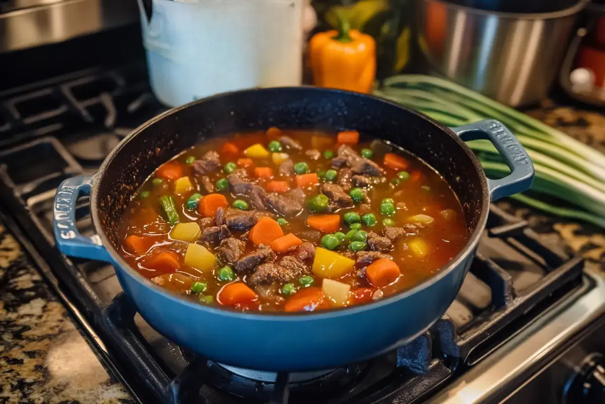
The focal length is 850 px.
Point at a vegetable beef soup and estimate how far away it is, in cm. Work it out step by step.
Position in the image: (292, 222)
Edge pixels: (123, 227), (462, 217)
Apparent size = √((462 - 123)² + (227 - 217)²) = 339 px
Actual size ≈ 26.1 cm
Distance from the camera = focal length × actual size / apparent size = 850 × 26.1 / 339 = 65.4 cm
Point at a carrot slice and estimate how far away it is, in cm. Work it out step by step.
Position in the image: (306, 300)
Edge pixels: (284, 306), (324, 296)
Apparent size = √((324 - 284)² + (306 - 296)²) = 41 px
Actual size ≈ 2.9 cm
Distance from the camera = focal length × actual size / apparent size = 850 × 2.9 / 41 = 60.1 cm
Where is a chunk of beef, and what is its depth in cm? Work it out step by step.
Position in the image: (239, 218)
Edge pixels: (217, 218), (275, 216)
Apparent size = √((275 - 217)² + (218 - 216)²) = 58 px
Actual size ≈ 4.4 cm
Distance from the camera = focal length × actual size / apparent size = 850 × 4.4 / 58 = 64.5 cm
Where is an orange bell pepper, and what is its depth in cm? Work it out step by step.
Position in the image: (343, 59)
Edge pixels: (309, 42), (375, 76)
Apparent size = √((375 - 309)² + (76 - 42)²) = 74 px
Actual size ≈ 7.5 cm
Distance from the camera = focal length × actual size / apparent size = 850 × 7.5 / 74 = 86.1 cm
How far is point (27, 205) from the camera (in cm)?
70.1
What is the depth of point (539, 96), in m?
0.886
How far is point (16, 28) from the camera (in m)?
0.733
